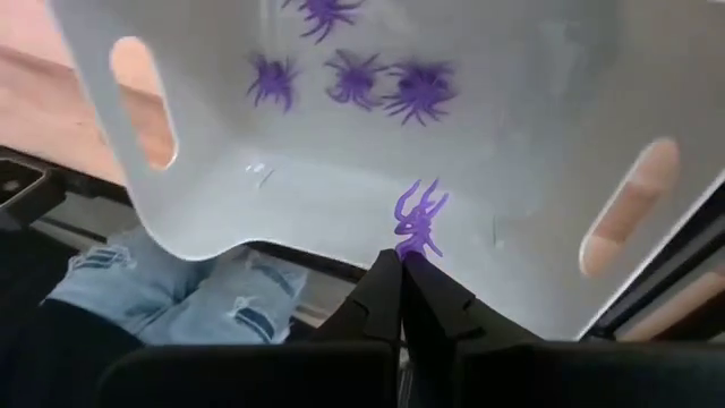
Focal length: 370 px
Distance from camera: which is greater, the point at (693, 230) or the point at (162, 85)? Answer in JSON.
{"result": "point at (693, 230)"}

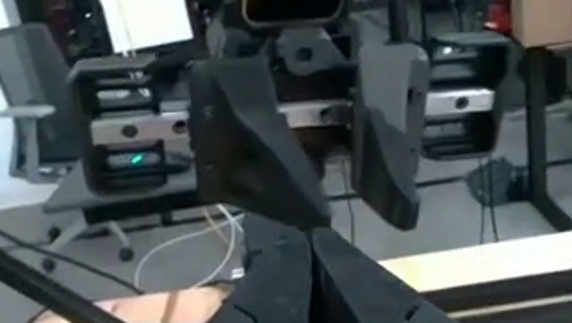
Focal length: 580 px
Distance from camera: which is greater, the point at (494, 15) or the point at (204, 109)? Answer in JSON.
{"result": "point at (494, 15)"}

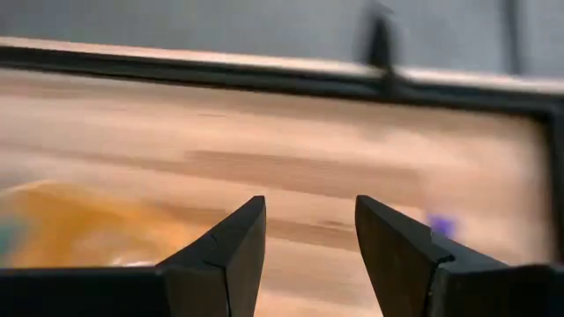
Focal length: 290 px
Distance from camera: which is greater, the point at (504, 175) or the point at (19, 97)? Answer in JSON.
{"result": "point at (19, 97)"}

